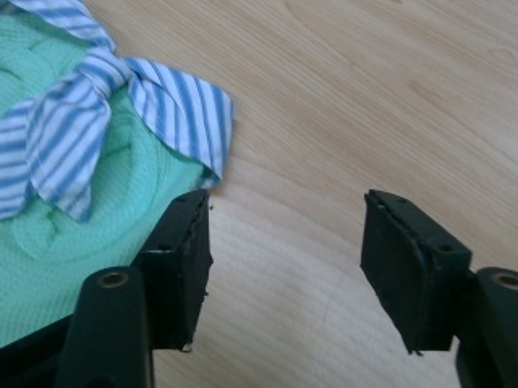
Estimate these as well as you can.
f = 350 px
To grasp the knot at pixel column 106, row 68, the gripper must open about 2 cm.
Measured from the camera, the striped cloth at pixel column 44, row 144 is 15 cm away.
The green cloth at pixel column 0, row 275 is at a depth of 15 cm.
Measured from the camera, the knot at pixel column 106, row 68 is 16 cm away.
